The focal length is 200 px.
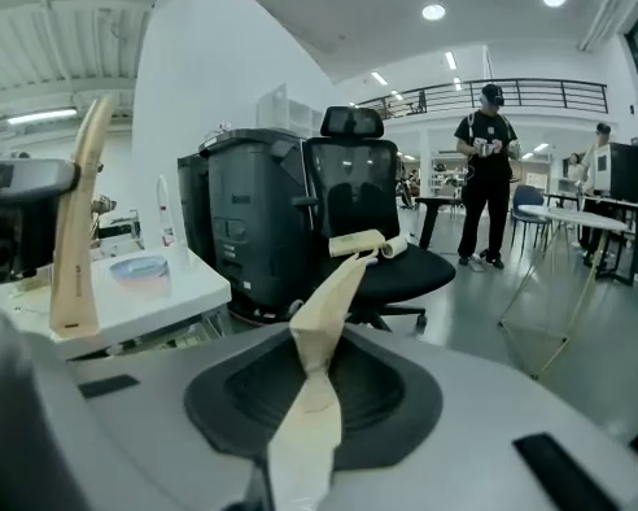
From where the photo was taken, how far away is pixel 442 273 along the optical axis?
24.59 inches

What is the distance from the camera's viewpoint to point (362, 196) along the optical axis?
96.7 cm

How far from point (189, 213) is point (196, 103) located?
110.7cm

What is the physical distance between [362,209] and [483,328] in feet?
3.115

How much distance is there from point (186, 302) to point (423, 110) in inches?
248.45

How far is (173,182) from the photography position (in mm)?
886

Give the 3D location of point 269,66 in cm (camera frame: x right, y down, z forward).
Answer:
(-65.9, -236.6, 176.6)

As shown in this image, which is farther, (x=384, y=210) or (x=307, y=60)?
(x=307, y=60)

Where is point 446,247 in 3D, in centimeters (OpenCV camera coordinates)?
(157.4, -7.0, 215.3)

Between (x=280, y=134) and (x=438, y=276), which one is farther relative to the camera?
(x=280, y=134)

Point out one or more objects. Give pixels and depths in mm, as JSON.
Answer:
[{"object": "black office chair", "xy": [357, 206], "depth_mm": 974}]

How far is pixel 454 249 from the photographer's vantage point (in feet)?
6.698

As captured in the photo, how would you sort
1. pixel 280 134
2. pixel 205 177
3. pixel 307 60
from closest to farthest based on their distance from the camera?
pixel 280 134 < pixel 205 177 < pixel 307 60

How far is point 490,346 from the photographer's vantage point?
74.7 centimetres

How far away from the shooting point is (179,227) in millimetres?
969

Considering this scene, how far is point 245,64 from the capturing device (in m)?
1.543

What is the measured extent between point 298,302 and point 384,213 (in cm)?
67.9

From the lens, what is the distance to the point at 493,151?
1.069 meters
